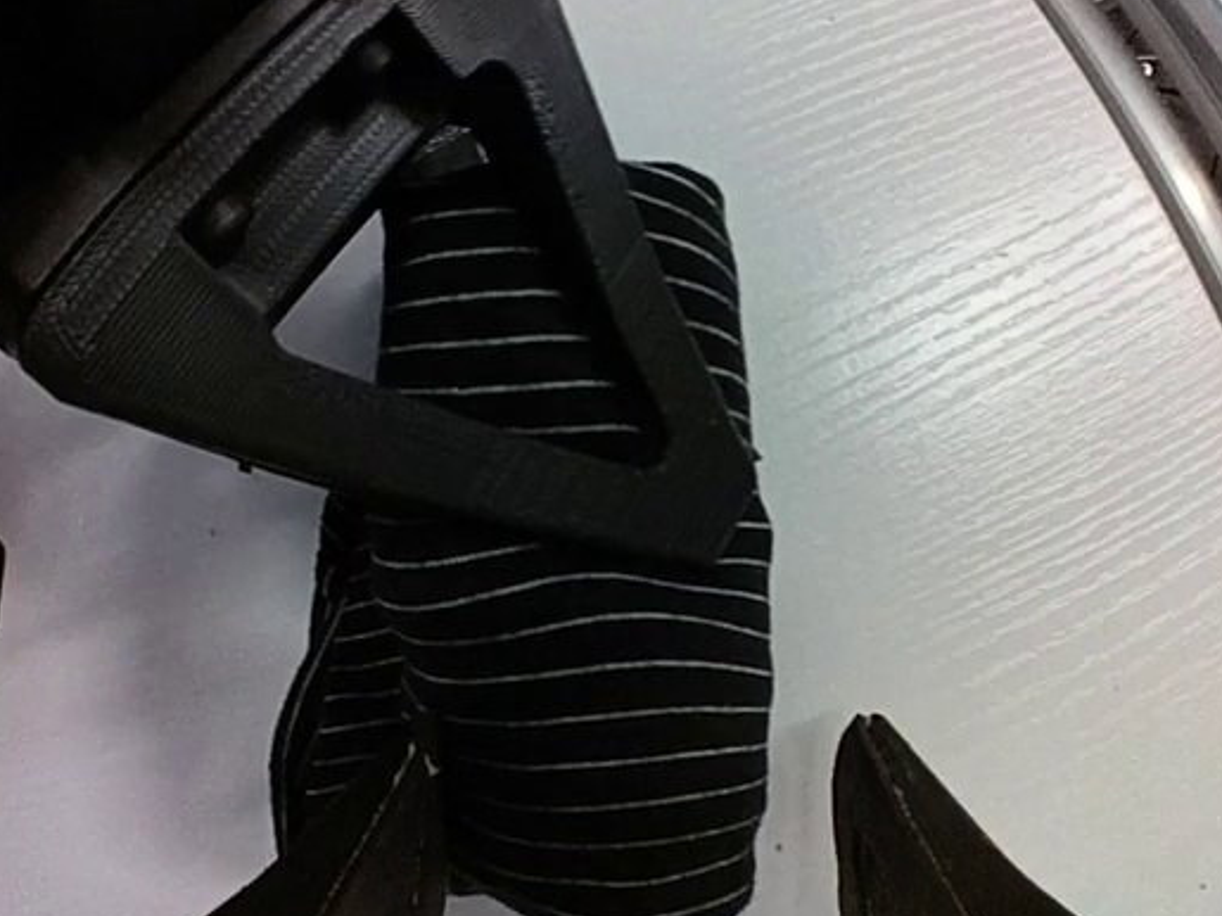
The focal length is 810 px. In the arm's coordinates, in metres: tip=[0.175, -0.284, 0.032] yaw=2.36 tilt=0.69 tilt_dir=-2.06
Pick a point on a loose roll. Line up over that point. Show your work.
Loose roll: pixel (584, 708)
Where the gripper would land: (641, 764)
Gap right in the picture ≈ -0.005 m
Gap up in the picture ≈ 0.009 m
Picture right, in the arm's axes = (cos(yaw), sin(yaw)) = (cos(2.36), sin(2.36)) = (-0.710, 0.704)
Picture up, in the arm's axes = (-sin(yaw), cos(yaw)) = (-0.704, -0.710)
Move = gap right · picture right + gap up · picture up = -0.005 · (-0.710, 0.704) + 0.009 · (-0.704, -0.710) = (-0.003, -0.010) m
Goal = tip + move = (0.175, -0.284) + (-0.003, -0.010) = (0.172, -0.294) m
Distance to move = √((-0.003)² + (-0.010)²) = 0.010 m
Lined up already (within 0.02 m)? 0.010 < 0.02, so yes
